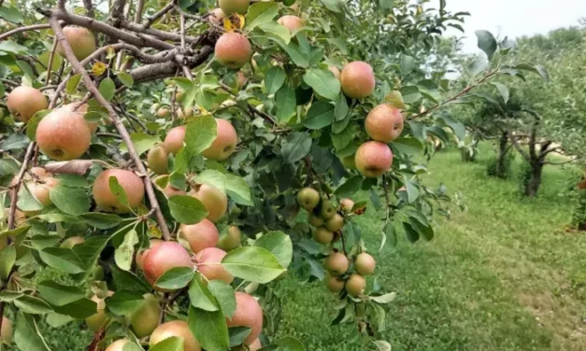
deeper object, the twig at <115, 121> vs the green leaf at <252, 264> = the twig
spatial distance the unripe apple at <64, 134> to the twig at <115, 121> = 64 mm
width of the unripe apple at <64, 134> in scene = 67 mm
